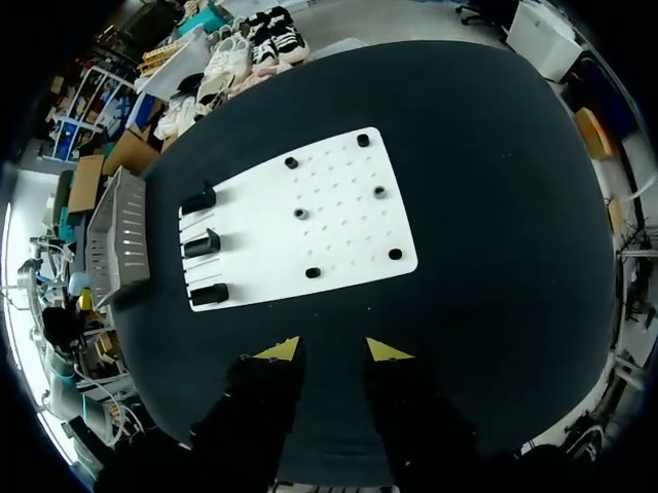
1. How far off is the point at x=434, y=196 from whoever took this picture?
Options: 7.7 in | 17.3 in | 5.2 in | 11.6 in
7.7 in
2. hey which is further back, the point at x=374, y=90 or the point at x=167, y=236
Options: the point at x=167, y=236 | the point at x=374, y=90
the point at x=167, y=236
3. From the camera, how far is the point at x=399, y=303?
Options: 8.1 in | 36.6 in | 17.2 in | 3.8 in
8.1 in
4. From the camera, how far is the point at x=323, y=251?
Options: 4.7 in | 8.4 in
8.4 in
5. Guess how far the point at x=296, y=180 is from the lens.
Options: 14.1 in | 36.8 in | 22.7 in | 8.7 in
8.7 in
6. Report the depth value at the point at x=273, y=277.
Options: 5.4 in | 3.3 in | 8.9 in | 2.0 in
8.9 in
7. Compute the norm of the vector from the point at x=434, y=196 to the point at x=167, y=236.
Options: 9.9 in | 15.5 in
15.5 in
